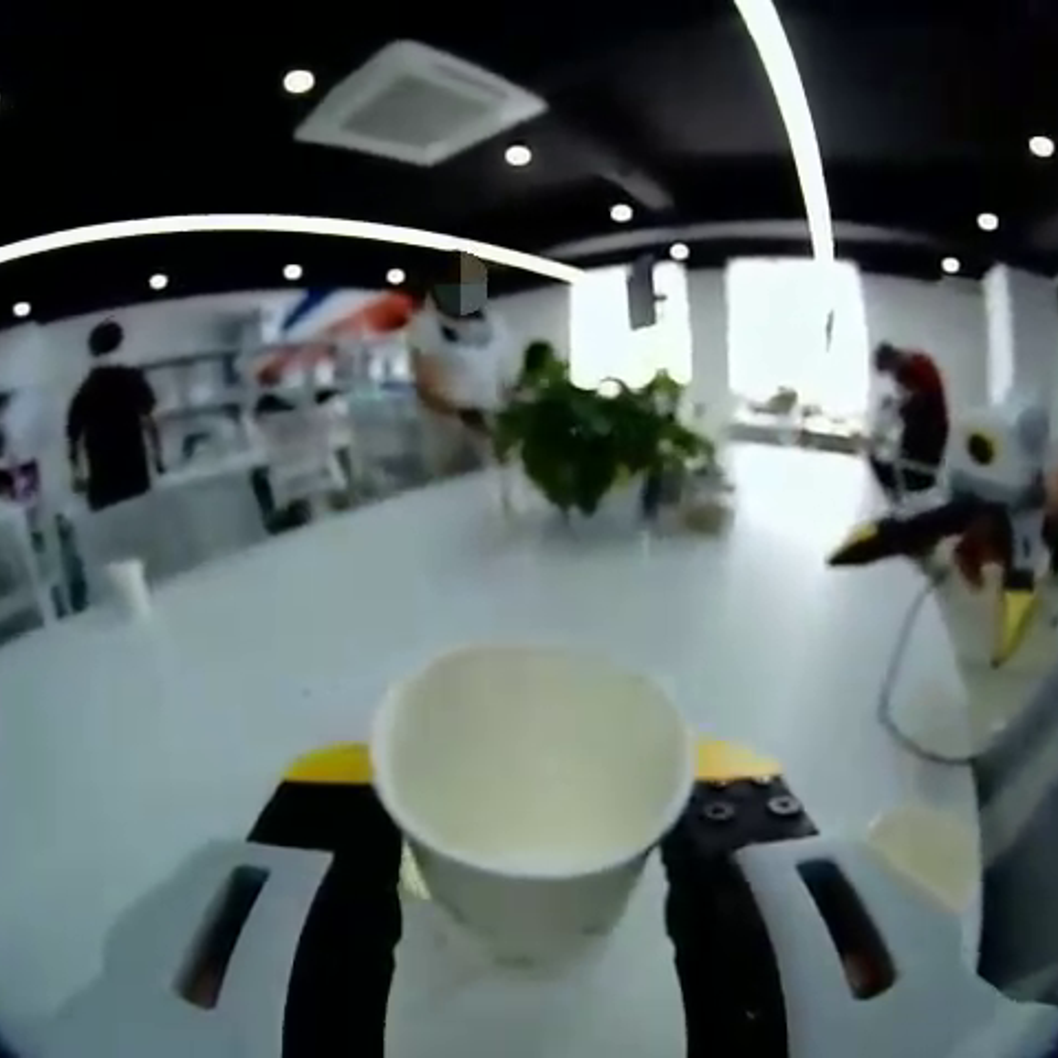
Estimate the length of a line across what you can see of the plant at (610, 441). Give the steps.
Actual size ≈ 35.8 cm
Opposite edges: (501, 414), (695, 463)
Apparent size = √((695 − 501)² + (463 − 414)²) = 200 px
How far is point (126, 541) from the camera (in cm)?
71.4
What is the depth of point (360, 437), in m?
2.892
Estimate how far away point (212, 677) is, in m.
0.457
